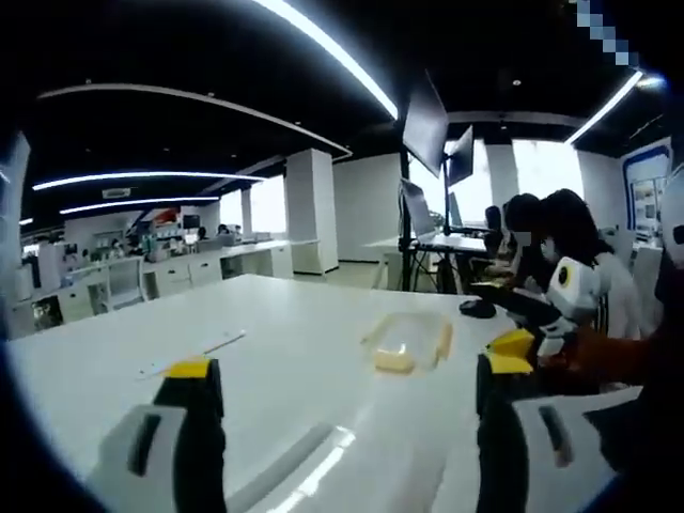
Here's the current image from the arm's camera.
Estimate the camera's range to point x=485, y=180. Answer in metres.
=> 3.816
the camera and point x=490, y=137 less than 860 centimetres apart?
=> Yes.
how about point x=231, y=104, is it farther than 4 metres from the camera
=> No.
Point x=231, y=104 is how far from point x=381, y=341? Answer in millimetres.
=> 2979
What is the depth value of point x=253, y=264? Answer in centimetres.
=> 316.5
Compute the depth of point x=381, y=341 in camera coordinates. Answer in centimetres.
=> 41.4
